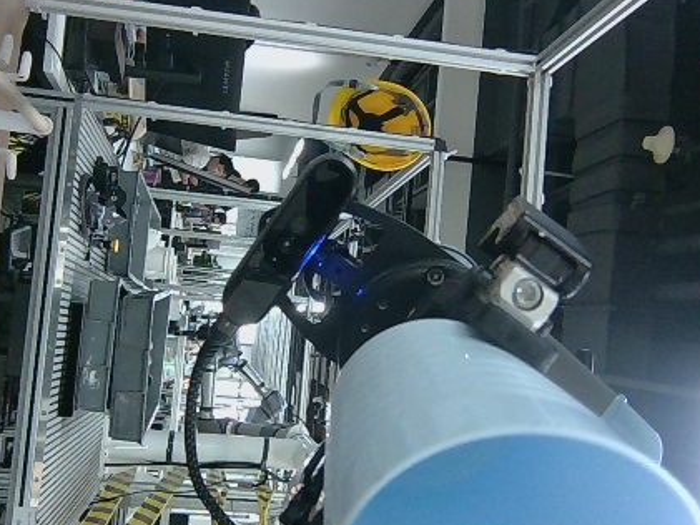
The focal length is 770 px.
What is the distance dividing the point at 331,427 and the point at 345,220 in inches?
6.81

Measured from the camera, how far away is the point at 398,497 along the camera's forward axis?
21.9 centimetres

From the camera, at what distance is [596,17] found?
52.70 inches

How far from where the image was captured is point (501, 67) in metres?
1.538

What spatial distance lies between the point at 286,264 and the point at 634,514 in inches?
7.40

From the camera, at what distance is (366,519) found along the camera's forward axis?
217 millimetres

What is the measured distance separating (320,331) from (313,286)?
2.7 cm

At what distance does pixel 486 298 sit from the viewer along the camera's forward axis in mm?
261

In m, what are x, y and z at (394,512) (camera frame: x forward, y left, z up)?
(0.219, -0.013, -0.072)

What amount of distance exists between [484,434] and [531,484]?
0.061 m

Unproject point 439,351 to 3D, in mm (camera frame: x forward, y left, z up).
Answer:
(236, -27, -27)

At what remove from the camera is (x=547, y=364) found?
298 millimetres

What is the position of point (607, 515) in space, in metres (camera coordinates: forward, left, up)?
(0.210, -0.070, -0.069)

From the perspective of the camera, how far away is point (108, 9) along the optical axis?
53.63 inches

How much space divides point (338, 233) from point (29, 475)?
5.190 ft

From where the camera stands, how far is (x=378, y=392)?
218mm

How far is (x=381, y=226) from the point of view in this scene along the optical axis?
1.223ft
